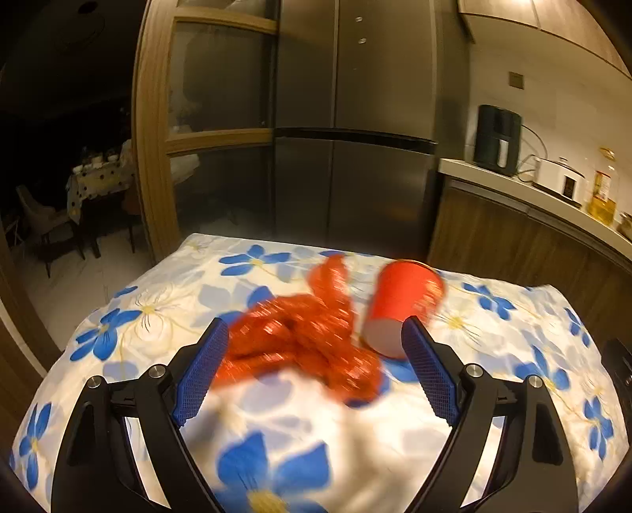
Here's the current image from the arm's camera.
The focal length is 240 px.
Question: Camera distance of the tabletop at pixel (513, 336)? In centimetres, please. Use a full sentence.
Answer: In this image, the depth of the tabletop at pixel (513, 336) is roughly 21.5 centimeters.

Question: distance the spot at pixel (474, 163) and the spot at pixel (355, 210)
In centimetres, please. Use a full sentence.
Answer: The spot at pixel (474, 163) and the spot at pixel (355, 210) sit about 64.9 centimeters from each other.

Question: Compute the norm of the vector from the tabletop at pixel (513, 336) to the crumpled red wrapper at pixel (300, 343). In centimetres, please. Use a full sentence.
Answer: The vector from the tabletop at pixel (513, 336) to the crumpled red wrapper at pixel (300, 343) has a length of 26.3 centimeters.

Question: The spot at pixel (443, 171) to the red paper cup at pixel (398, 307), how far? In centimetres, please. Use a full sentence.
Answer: The spot at pixel (443, 171) and the red paper cup at pixel (398, 307) are 69.8 centimeters apart.

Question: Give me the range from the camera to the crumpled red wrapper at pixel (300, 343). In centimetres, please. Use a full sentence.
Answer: The crumpled red wrapper at pixel (300, 343) is at a depth of 17.2 centimeters.

